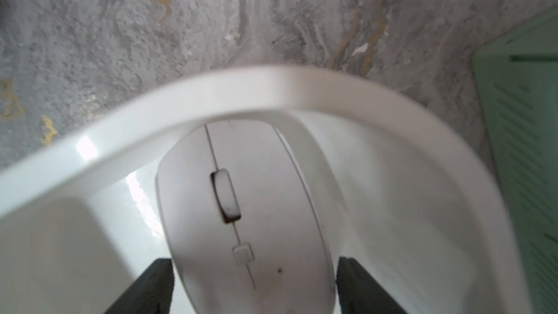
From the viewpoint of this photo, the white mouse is 86 millimetres away.
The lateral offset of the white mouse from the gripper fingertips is 11 millimetres to the left.
